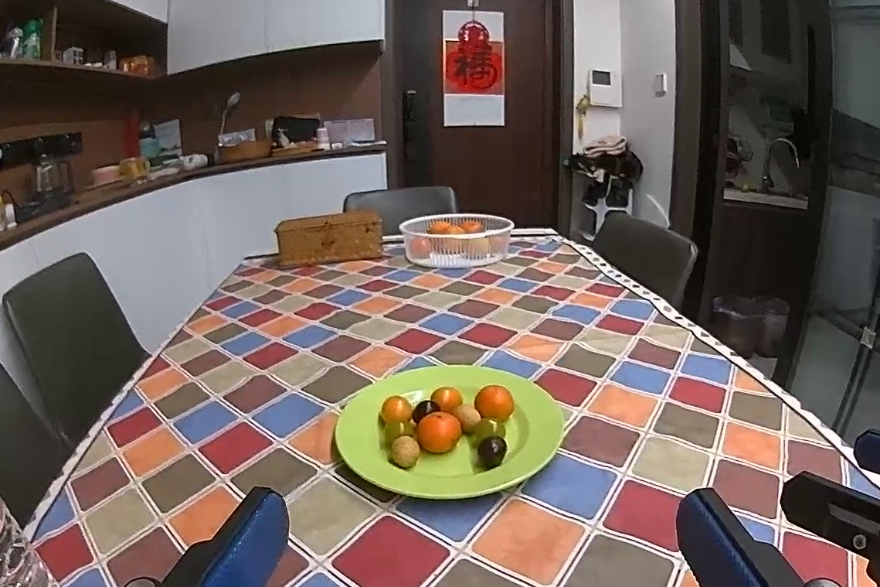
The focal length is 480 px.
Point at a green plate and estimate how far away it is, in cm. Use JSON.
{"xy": [455, 474], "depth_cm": 40.6}
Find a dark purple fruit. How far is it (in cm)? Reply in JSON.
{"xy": [494, 446], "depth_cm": 40.6}
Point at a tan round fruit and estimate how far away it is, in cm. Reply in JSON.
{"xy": [403, 450], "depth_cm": 40.7}
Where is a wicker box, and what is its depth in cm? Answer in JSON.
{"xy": [352, 233], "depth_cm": 105.0}
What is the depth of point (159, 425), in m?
0.467
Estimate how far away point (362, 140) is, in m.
2.075
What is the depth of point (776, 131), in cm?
235.6
